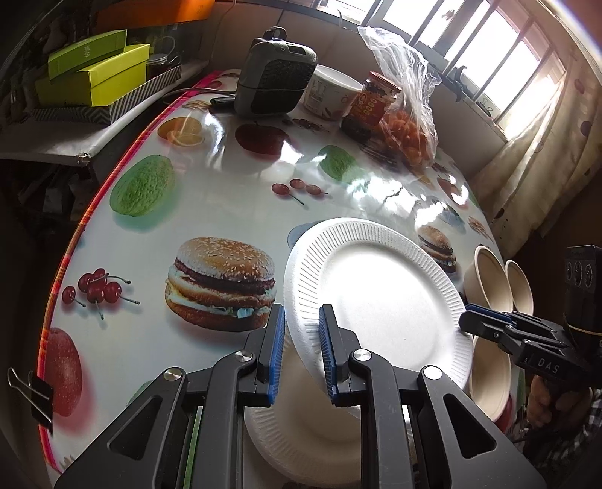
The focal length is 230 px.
[INFO] camera depth of pixel (359, 392) (cm): 6.6
[INFO] camera depth of pixel (204, 189) (cm): 22.4
[INFO] camera depth of pixel (263, 248) (cm): 21.4
[INFO] camera depth of pixel (436, 323) (cm): 16.6
[INFO] camera depth of pixel (214, 301) (cm): 17.5
[INFO] camera depth of pixel (282, 286) (cm): 20.2
[INFO] distance from camera to pixel (442, 377) (cm): 6.2
[INFO] pixel (263, 248) distance from pixel (282, 286) (cm): 4.1
